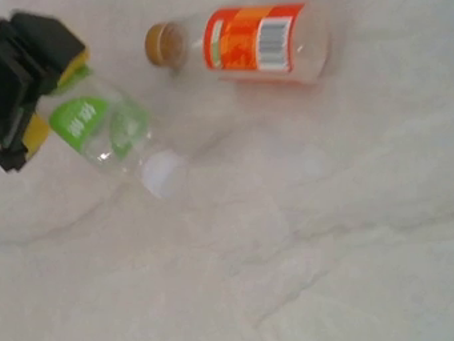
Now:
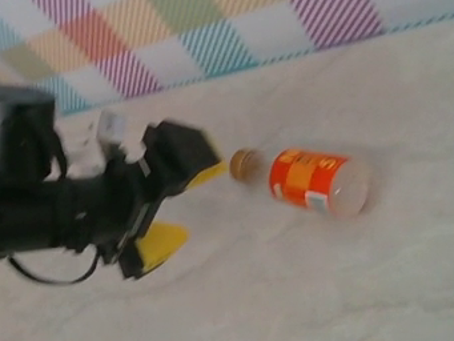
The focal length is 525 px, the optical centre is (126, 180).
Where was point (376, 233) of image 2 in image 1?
[327, 137]
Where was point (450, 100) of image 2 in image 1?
out of view
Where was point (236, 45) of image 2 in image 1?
out of view
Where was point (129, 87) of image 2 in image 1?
out of view
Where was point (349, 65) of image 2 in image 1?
out of view
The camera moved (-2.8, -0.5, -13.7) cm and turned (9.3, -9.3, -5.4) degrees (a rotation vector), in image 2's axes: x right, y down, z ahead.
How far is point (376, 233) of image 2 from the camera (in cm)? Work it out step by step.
Same point in image 1: (327, 137)
Lens distortion: small
Corrected for the turn = (327, 137) rotated by (-9.3, 9.3, 5.4) degrees = (432, 247)
Disparity in x = 432 - 376 = 56 px
Pixels from centre = 432 - 126 = 306 px
Depth = (focal length * move right - pixels from centre * move ahead) / disparity = (525 * (-2.8) - 306 * (-13.7)) / 56 = (-1470 - (-4192.2)) / 56 = 2722.2 / 56 = 48.6 cm
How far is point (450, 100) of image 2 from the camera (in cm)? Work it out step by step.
Same point in image 1: out of view, so can't triangulate
Depth by eye: about 52.0 cm
